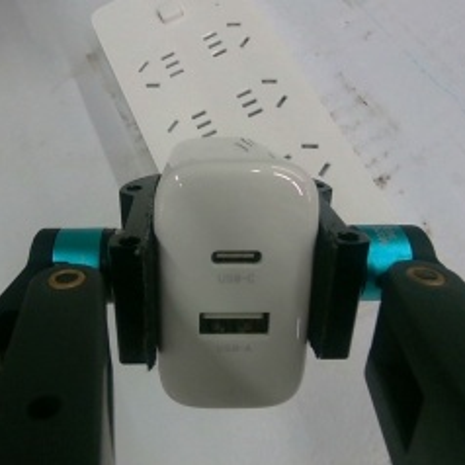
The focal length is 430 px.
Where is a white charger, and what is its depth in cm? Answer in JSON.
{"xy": [237, 200], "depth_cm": 8.8}
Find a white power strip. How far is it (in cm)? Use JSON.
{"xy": [211, 81], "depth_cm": 21.6}
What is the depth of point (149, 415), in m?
0.199
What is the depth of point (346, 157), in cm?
19.2
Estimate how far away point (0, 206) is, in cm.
25.0
